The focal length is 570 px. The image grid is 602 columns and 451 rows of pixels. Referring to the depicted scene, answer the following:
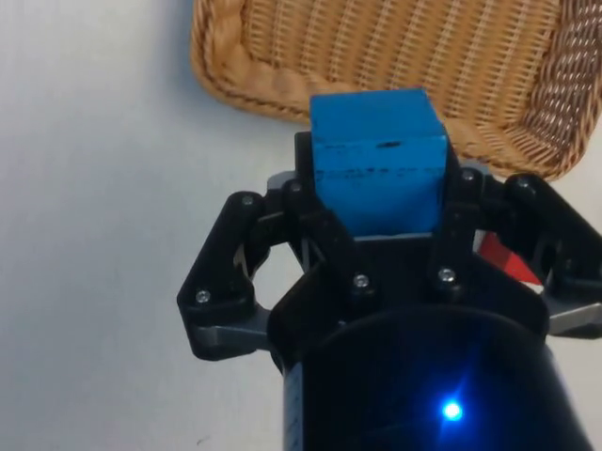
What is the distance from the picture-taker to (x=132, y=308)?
50.3 cm

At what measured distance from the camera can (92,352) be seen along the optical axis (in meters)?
0.515

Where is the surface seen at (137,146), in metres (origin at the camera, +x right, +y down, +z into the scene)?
(-0.130, -0.071, 0.454)

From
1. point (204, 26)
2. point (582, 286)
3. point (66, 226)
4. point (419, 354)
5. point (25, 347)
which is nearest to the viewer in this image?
point (419, 354)

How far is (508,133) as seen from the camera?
1.540ft

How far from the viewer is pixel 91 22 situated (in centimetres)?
41.9

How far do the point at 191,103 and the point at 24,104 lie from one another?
0.123 m

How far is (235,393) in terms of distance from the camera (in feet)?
1.791

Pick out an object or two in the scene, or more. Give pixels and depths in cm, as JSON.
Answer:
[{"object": "blue cube", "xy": [377, 156], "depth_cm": 18.3}]

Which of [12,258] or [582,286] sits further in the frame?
[12,258]

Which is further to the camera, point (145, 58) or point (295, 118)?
point (145, 58)

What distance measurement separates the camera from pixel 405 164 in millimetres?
184

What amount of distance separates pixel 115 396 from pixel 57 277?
0.420 ft

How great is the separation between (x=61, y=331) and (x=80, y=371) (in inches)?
1.72

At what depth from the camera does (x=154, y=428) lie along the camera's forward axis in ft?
1.807

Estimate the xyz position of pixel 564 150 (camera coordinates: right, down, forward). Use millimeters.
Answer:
(198, -64, 435)

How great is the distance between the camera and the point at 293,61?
1.430 feet
